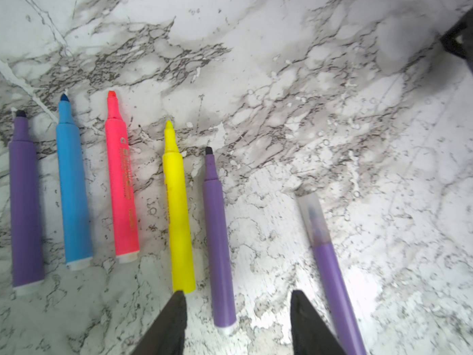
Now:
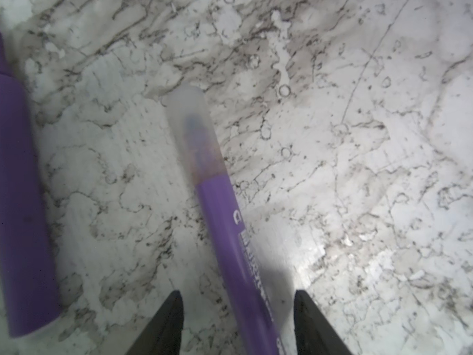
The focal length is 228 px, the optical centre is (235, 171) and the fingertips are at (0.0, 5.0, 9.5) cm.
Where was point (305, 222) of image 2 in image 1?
[370, 271]
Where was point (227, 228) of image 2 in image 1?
[334, 274]
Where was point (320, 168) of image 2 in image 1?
[377, 239]
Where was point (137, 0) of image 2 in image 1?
[278, 141]
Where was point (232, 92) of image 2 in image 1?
[328, 193]
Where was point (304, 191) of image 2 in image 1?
[369, 252]
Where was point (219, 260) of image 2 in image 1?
[325, 291]
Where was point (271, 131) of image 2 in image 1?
[350, 216]
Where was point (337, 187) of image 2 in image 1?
[387, 251]
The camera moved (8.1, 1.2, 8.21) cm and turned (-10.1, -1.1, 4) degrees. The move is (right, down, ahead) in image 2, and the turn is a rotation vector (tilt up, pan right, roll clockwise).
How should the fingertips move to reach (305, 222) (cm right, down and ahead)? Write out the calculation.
Same point in image 1: (370, 271)
Lens distortion: small
Corrected for the turn = (370, 271) rotated by (10.1, 1.1, -4) degrees = (373, 218)
Disparity in x = 373 − 305 = 68 px
Pixels from centre = 373 − 235 = 138 px
Depth = (focal length × move right − pixels from centre × move ahead) / disparity = (228 × 8.1 − 138 × 8.21) / 68 = (1846.8 − 1132.98) / 68 = 713.82 / 68 = 10.5 cm
Right of the camera ≈ 3.2 cm
Down from the camera ≈ 2.2 cm
Offset = (right, down, depth) − fingertips = (3.2, 2.2, 10.5) − (0.0, 5.0, 9.5) = (3.2, -2.8, 1.0) cm
Between the fingers? no
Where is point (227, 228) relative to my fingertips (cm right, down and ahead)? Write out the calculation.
Same point in image 1: (334, 274)
Lens distortion: small
Corrected for the turn = (334, 274) rotated by (10.1, 1.1, -4) degrees = (339, 223)
Disparity in x = 339 − 227 = 112 px
Pixels from centre = 339 − 235 = 104 px
Depth = (focal length × move right − pixels from centre × move ahead) / disparity = (228 × 8.1 − 104 × 8.21) / 112 = (1846.8 − 853.84) / 112 = 992.96 / 112 = 8.9 cm
Right of the camera = (x − centre x) × depth / focal length = (227 − 235) × 8.9 / 228 = -0.3 cm
Down from the camera = (y − centre y) × depth / focal length = (228 − 171) × 8.9 / 228 = 2.2 cm
Offset = (right, down, depth) − fingertips = (-0.3, 2.2, 8.9) − (0.0, 5.0, 9.5) = (-0.3, -2.8, -0.6) cm
Between the fingers? no
